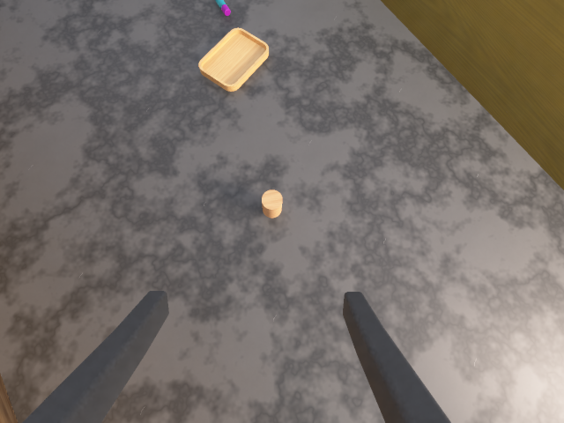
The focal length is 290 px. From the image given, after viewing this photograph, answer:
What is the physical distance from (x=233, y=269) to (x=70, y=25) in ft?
1.674

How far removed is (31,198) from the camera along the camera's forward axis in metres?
0.405

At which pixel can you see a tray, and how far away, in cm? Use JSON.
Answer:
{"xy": [233, 59], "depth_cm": 48.3}

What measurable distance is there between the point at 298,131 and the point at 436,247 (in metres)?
0.265

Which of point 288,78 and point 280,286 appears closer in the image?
point 280,286

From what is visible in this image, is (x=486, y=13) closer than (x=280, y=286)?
No

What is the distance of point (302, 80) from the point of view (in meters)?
0.479

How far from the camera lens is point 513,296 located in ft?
1.281

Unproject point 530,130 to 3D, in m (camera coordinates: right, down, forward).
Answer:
(0.546, -0.177, 0.630)

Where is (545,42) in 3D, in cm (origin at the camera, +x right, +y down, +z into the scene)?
(48.5, -31.1, 53.0)

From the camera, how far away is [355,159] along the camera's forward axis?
0.441m

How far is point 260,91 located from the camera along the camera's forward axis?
470mm

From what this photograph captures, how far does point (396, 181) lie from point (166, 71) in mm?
409

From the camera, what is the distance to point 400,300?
384mm

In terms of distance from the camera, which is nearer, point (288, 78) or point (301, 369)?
point (301, 369)

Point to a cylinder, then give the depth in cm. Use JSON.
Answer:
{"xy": [271, 204], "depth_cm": 37.3}

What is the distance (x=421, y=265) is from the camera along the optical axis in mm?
398

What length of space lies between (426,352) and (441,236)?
157 mm

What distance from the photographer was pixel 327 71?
1.595ft
